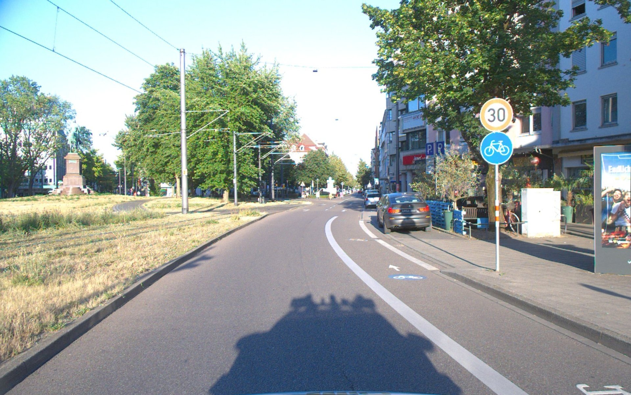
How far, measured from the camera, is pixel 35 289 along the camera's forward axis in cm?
753

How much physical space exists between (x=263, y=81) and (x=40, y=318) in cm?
5005

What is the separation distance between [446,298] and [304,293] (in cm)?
218

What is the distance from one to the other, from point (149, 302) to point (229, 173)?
50.1 metres

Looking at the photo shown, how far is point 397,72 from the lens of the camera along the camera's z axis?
20.6m

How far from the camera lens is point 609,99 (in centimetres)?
2820

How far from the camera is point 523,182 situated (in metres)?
21.1

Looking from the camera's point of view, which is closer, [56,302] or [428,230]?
[56,302]

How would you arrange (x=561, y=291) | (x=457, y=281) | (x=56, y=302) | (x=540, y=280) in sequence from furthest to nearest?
1. (x=457, y=281)
2. (x=540, y=280)
3. (x=561, y=291)
4. (x=56, y=302)

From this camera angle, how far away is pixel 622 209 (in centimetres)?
998

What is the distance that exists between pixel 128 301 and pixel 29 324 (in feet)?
6.12

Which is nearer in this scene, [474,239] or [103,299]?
[103,299]

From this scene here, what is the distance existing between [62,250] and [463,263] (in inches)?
367

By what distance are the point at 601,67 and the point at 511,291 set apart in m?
24.2

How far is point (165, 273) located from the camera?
9984 mm

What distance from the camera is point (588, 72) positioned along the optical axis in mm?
28487

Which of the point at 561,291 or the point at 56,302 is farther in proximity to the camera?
the point at 561,291

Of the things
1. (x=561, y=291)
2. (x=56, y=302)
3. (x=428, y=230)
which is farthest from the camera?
(x=428, y=230)

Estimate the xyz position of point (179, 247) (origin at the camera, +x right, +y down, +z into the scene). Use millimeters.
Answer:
(-3781, 1349, 14246)

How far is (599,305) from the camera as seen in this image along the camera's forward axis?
6.88 meters

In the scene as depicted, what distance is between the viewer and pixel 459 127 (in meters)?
19.3

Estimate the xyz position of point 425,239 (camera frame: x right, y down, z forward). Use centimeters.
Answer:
(351, 143, 1786)

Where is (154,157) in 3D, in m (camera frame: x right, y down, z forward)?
(-20.45, -4.36, 65.22)
